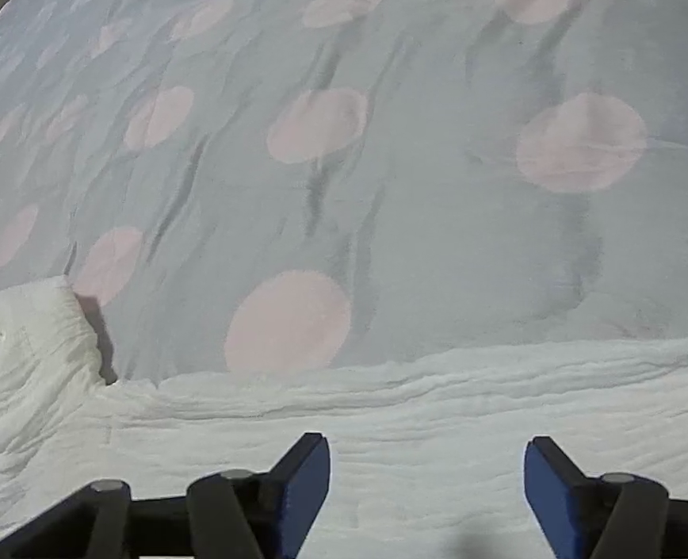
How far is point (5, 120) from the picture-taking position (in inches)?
27.84

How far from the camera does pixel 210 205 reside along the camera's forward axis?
0.39m

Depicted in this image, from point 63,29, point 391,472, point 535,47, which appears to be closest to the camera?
point 391,472

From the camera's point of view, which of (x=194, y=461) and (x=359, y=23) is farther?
(x=359, y=23)

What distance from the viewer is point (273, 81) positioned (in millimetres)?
435

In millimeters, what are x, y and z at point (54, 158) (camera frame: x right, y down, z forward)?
(-299, -123, 549)

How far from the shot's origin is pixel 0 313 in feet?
1.19

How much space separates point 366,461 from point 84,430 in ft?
0.59

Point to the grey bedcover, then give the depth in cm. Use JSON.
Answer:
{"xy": [400, 51], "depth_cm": 38.8}

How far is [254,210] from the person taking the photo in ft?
1.21

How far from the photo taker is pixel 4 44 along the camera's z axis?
39.01 inches

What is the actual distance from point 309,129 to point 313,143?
0.01 m

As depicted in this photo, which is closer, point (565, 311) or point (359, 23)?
point (565, 311)

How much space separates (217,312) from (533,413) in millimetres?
188

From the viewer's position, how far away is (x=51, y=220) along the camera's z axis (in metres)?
0.48

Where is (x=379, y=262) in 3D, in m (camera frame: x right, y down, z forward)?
(0.018, -0.009, 0.307)

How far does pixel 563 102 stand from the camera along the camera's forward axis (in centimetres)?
30.7

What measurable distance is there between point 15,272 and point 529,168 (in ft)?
1.43
